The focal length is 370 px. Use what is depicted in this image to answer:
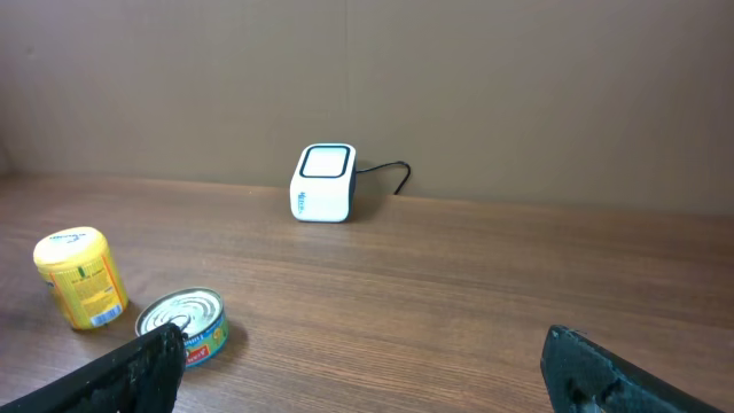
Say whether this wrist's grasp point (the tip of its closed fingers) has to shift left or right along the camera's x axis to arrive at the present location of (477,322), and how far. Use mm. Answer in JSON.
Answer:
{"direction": "right", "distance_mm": 110}

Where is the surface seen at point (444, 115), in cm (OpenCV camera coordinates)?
(12.8, -14.2, 58.9)

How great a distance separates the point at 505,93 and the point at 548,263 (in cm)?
26.1

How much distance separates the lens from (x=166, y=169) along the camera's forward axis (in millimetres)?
768

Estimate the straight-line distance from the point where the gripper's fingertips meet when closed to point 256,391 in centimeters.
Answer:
24.5

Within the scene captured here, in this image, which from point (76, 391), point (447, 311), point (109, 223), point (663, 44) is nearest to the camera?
point (76, 391)

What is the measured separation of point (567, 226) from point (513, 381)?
30.2 cm

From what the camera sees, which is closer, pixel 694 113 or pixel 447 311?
pixel 447 311

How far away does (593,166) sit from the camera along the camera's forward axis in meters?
0.566

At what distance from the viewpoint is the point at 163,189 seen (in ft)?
2.339

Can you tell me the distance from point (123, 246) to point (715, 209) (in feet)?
2.828

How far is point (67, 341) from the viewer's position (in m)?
0.355

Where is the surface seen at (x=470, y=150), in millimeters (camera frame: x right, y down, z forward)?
(173, -88, 602)

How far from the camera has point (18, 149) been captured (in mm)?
845

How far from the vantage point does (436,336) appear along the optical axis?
0.342m

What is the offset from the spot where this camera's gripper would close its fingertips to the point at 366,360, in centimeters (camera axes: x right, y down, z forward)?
(0.3, 9.9, 22.4)

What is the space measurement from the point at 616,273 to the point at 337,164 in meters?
0.388

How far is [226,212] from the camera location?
608 mm

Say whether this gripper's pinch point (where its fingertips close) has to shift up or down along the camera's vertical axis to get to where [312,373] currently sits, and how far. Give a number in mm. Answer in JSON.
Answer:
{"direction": "down", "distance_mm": 106}

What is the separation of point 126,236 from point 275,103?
1.035 ft

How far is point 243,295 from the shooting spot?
41.0cm

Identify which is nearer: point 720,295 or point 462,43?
point 720,295

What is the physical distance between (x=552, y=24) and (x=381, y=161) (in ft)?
1.042

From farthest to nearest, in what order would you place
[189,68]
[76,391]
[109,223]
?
[189,68] > [109,223] > [76,391]

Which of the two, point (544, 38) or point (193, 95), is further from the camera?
point (193, 95)

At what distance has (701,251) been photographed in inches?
17.85

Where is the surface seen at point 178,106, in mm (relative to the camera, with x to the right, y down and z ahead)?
(-350, -187, 699)
